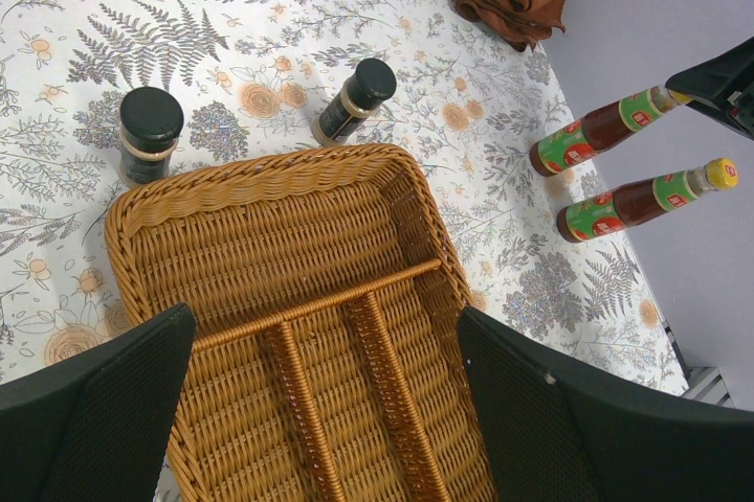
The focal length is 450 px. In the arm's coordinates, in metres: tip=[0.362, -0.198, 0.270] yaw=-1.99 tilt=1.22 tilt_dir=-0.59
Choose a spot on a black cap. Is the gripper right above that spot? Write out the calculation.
Black cap: pixel (150, 112)
Spot straight below the gripper: (193, 362)
Gap right in the image ~ -0.062 m
Gap up in the image ~ 0.155 m
Image right, in the arm's axes = (cos(yaw), sin(yaw)) = (cos(-1.99), sin(-1.99)) = (-0.407, -0.913)
Image up, in the arm's axes = (-sin(yaw), cos(yaw)) = (0.913, -0.407)
Move = gap right * image right + gap up * image up = -0.062 * (-0.407, -0.913) + 0.155 * (0.913, -0.407) = (0.167, -0.006) m
Goal = tip + move = (0.362, -0.198) + (0.167, -0.006) = (0.529, -0.204) m
Distance to move = sqrt(0.167**2 + (-0.006)**2) = 0.167 m
Lined up (within 0.02 m)? 0.167 >= 0.02, so no
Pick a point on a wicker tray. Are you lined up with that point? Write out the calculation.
Wicker tray: pixel (295, 241)
Spot straight below the gripper: (193, 362)
Gap right in the image ~ 0.083 m
Gap up in the image ~ 0.117 m
Image right, in the arm's axes = (cos(yaw), sin(yaw)) = (cos(-1.99), sin(-1.99)) = (-0.407, -0.913)
Image up, in the arm's axes = (-sin(yaw), cos(yaw)) = (0.913, -0.407)
Move = gap right * image right + gap up * image up = 0.083 * (-0.407, -0.913) + 0.117 * (0.913, -0.407) = (0.073, -0.123) m
Goal = tip + move = (0.362, -0.198) + (0.073, -0.123) = (0.435, -0.321) m
Distance to move = sqrt(0.073**2 + (-0.123)**2) = 0.143 m
Lined up (within 0.02 m)? 0.143 >= 0.02, so no
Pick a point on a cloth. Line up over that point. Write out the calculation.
Cloth: pixel (12, 75)
Spot straight below the gripper: (193, 362)
Gap right in the image ~ -0.169 m
Gap up in the image ~ 0.224 m
Image right, in the arm's axes = (cos(yaw), sin(yaw)) = (cos(-1.99), sin(-1.99)) = (-0.407, -0.913)
Image up, in the arm's axes = (-sin(yaw), cos(yaw)) = (0.913, -0.407)
Move = gap right * image right + gap up * image up = -0.169 * (-0.407, -0.913) + 0.224 * (0.913, -0.407) = (0.273, 0.063) m
Goal = tip + move = (0.362, -0.198) + (0.273, 0.063) = (0.635, -0.135) m
Distance to move = sqrt(0.273**2 + 0.063**2) = 0.280 m
Lined up before moving (within 0.02 m)? 0.280 >= 0.02, so no
